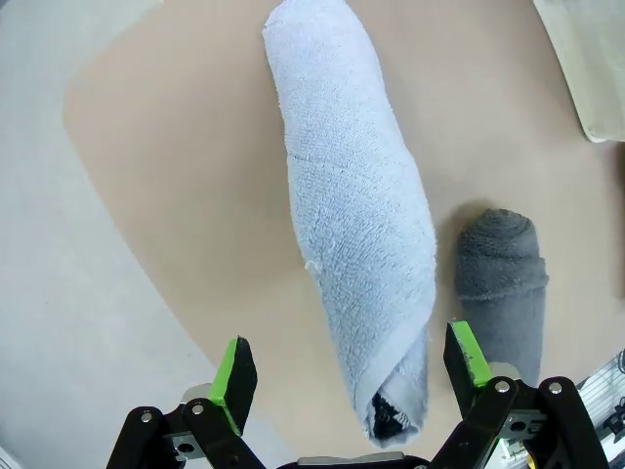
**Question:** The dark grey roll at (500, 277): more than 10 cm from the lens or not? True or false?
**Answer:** true

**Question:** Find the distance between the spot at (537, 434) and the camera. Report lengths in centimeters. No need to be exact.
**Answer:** 8 cm

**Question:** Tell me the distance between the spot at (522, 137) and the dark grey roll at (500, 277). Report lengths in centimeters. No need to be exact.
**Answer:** 13 cm

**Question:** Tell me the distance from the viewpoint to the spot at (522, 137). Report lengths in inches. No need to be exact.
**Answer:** 10 in

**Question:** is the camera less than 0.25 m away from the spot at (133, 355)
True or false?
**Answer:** false

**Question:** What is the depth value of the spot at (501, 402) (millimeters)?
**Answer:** 77 mm

